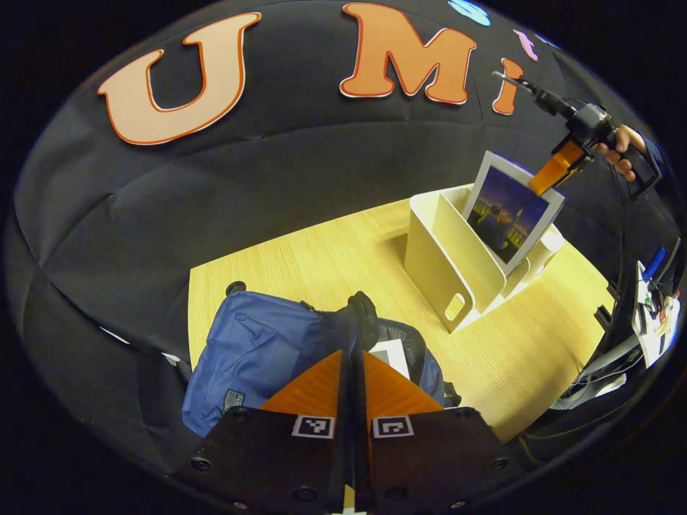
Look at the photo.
Q1. I'd like to know the distance between the surface at [224, 137] and the surface at [508, 309].
Options: 51.5 inches | 15.9 inches | 8.9 inches | 28.7 inches
A1. 28.7 inches

Q2. Answer this for the image: the surface at [338, 191] closer to the camera than the surface at [224, 137]?
Options: Yes | No
A2. No

Q3. From the camera's point of view, which is nearer: the surface at [458, 184] or the surface at [508, 309]?
Options: the surface at [508, 309] | the surface at [458, 184]
A3. the surface at [508, 309]

